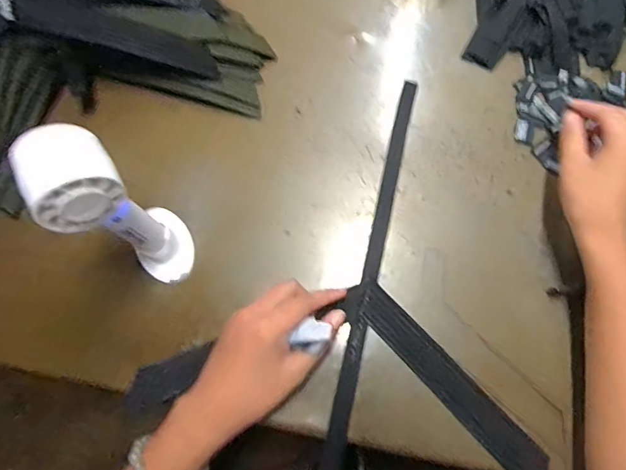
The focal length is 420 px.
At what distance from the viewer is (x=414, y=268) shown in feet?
1.262

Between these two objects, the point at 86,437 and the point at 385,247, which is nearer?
the point at 385,247

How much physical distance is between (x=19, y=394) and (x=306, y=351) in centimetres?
30.4

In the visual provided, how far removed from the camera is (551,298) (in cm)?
36.2

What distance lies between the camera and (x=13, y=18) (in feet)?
1.302

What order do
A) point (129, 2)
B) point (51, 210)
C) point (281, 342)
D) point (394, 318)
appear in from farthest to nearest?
point (129, 2), point (394, 318), point (281, 342), point (51, 210)

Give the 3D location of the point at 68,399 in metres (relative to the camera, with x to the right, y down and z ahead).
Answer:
(-0.242, 0.163, 0.478)

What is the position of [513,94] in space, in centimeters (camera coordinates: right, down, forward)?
(21.7, -15.1, 41.5)

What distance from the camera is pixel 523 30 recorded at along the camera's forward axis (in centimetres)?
41.9

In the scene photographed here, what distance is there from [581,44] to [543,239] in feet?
0.754

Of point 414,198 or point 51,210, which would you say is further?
point 414,198

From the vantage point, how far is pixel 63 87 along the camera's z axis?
434 mm

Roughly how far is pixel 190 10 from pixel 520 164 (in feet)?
1.200

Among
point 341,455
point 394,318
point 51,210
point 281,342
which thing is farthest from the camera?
point 341,455

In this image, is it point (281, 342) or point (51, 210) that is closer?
point (51, 210)

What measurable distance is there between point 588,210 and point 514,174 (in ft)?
0.350

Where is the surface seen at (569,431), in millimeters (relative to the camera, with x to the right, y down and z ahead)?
(212, 160, 336)

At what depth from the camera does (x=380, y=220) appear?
39.6 centimetres

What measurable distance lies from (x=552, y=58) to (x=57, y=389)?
620 mm

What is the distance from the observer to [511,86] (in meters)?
0.418

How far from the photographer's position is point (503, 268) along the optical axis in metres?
0.376

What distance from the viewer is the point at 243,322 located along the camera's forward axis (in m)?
0.331

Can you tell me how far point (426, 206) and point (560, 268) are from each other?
138 mm
